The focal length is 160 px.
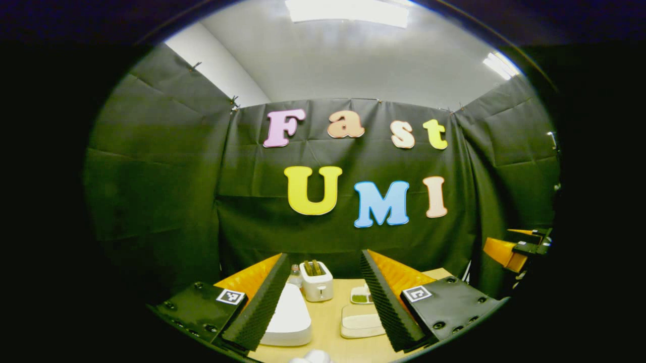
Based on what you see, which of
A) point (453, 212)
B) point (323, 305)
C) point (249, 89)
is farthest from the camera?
point (249, 89)

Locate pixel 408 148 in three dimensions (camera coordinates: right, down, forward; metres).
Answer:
(0.599, -0.274, 0.990)

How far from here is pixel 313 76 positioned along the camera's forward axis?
2.098 meters

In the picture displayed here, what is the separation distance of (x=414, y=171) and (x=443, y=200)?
12.92 inches

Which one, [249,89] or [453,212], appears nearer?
[453,212]

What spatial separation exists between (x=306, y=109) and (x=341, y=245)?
1.146 meters

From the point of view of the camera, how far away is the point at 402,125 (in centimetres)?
102.3

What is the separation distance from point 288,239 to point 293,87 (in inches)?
110.28

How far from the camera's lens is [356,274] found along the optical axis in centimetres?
92.2

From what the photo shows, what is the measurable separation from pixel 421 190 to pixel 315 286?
0.905 m

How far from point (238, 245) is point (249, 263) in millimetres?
162

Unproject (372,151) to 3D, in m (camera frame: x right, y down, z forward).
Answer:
(0.330, -0.240, 1.009)

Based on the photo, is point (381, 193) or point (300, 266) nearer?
point (300, 266)

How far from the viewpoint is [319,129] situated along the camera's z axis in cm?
107.6

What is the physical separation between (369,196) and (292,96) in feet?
8.989

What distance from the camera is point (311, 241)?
95.4cm

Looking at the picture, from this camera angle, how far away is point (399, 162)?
0.981 m

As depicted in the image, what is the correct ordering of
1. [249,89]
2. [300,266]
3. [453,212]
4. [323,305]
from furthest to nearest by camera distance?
[249,89] → [453,212] → [300,266] → [323,305]

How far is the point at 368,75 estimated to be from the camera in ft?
6.196

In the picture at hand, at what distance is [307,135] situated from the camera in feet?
3.525

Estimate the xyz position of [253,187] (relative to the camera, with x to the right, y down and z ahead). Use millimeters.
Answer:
(-458, 32, 1001)

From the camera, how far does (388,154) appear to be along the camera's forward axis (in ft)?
3.270

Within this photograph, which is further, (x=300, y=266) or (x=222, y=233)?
(x=222, y=233)
